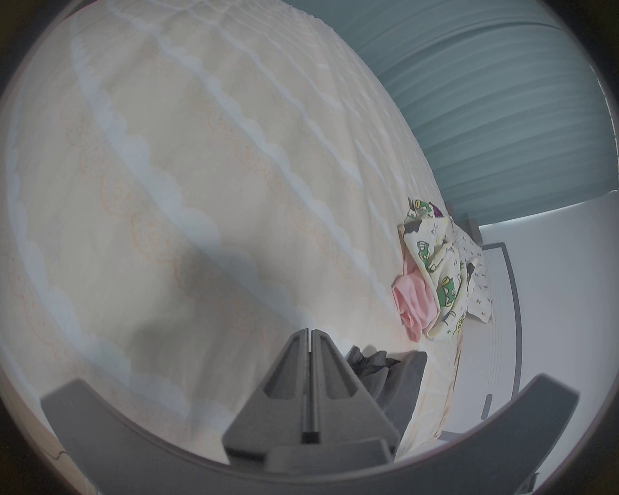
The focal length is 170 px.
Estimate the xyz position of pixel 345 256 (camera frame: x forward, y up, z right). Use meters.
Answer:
(0.146, -0.008, 0.033)

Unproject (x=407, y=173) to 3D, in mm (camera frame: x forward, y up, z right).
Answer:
(359, 184, 247)

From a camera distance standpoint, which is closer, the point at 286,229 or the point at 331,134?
the point at 286,229

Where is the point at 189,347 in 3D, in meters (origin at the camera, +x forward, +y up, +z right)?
(0.063, -0.049, -0.057)

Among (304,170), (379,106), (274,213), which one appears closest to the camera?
(274,213)

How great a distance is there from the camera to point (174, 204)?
69mm

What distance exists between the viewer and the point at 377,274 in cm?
17.8

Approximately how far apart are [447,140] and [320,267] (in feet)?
5.207

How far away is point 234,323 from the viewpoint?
79 mm

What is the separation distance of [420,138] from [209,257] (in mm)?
1604

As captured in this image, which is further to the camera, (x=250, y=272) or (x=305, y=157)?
(x=305, y=157)

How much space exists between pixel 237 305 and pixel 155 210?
0.209ft

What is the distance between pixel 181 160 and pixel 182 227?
0.039 meters

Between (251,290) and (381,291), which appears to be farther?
(381,291)

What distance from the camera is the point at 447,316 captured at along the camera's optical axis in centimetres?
20.3

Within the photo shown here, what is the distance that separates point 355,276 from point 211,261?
4.70 inches

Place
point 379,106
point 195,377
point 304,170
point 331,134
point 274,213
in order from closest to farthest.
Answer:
point 195,377
point 274,213
point 304,170
point 331,134
point 379,106

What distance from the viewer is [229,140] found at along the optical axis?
0.091 meters

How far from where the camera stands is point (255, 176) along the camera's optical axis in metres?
0.100

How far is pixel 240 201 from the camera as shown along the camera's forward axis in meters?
0.092

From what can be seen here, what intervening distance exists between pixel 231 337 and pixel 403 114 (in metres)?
1.590

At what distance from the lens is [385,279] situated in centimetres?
18.8

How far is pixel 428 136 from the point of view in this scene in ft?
3.220
